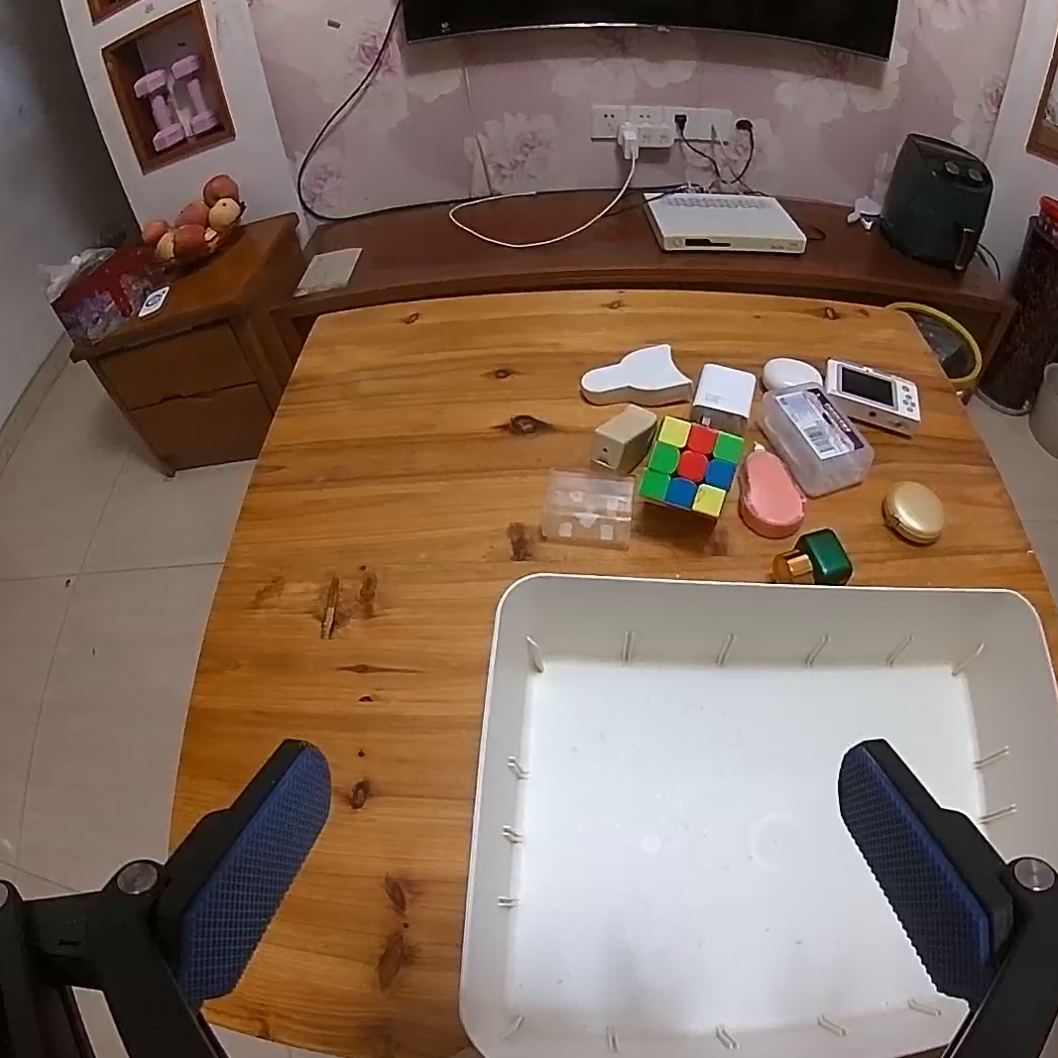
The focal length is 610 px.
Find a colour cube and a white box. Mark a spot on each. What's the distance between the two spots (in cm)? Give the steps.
Colour cube: pixel (689, 464), depth ≈ 36.8 cm
White box: pixel (695, 907), depth ≈ 28.7 cm
Difference across the image ≈ 24.6 cm
Depth difference = 36.8 - 28.7 = 8.1 cm
Total distance = √(difference across the image² + depth difference²) = √(24.6² + 8.1²) = 25.9 cm
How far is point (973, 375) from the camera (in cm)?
103.3
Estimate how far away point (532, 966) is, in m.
0.271
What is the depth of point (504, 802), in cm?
28.6
